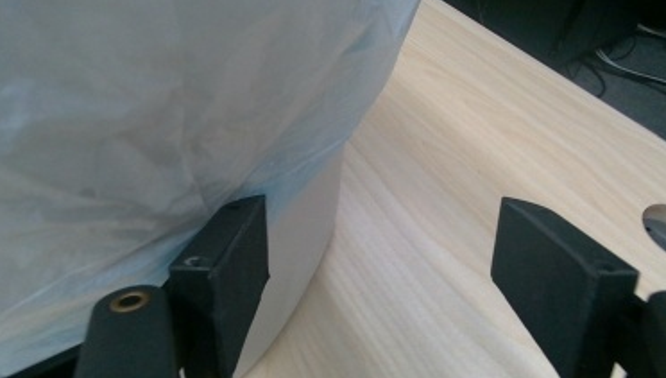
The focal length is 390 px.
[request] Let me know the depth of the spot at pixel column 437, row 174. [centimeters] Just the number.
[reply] 28.3
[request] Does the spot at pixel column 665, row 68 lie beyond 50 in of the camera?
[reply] yes
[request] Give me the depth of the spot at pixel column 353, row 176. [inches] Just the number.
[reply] 11.0
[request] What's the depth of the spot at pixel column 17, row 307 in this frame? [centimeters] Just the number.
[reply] 7.6
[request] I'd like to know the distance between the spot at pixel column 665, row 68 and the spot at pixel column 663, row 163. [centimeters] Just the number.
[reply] 182.8
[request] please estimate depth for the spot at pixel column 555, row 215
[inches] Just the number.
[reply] 3.4
